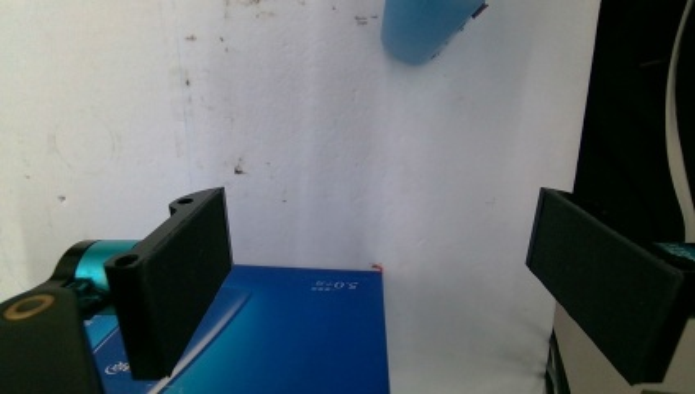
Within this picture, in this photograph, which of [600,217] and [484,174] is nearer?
[600,217]

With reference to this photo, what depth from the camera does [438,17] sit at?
147 mm

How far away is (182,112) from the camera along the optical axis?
273 millimetres

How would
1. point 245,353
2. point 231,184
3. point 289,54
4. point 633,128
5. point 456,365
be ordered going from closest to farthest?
1. point 245,353
2. point 289,54
3. point 231,184
4. point 456,365
5. point 633,128

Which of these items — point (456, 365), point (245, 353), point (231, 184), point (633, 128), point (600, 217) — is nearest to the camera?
point (600, 217)

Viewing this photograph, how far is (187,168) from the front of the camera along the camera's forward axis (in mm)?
282

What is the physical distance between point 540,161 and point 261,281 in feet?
0.748

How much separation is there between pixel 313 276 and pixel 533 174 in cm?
18.5

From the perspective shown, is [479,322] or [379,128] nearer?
[379,128]

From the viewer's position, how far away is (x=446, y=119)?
26.3 centimetres

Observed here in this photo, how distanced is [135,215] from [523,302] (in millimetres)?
328

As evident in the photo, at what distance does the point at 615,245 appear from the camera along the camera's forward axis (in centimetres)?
7.3

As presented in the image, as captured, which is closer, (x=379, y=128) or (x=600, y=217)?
(x=600, y=217)

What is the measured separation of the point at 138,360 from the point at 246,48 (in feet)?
0.788

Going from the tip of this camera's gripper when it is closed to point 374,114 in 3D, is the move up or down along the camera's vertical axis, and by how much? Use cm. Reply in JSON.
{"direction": "up", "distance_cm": 6.9}

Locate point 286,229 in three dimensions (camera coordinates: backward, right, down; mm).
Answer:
(-288, -50, 26)

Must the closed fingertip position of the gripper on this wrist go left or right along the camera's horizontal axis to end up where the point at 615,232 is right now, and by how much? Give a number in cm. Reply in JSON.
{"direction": "right", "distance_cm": 4.7}

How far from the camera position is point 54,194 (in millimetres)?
295

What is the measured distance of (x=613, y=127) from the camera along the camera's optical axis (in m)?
0.349

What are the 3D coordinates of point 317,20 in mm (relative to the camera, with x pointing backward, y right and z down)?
(-254, -22, -126)

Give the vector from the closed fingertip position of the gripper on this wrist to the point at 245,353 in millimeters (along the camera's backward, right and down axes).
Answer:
(-74, -64, 75)

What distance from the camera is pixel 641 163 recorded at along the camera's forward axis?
0.346 meters

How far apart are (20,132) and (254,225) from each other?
20.3 centimetres

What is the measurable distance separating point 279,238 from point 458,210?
0.144 m

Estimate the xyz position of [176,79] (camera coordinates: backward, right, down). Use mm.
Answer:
(-268, -130, -89)

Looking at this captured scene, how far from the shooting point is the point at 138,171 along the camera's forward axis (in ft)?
0.937

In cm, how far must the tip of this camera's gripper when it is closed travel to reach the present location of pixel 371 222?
17.0
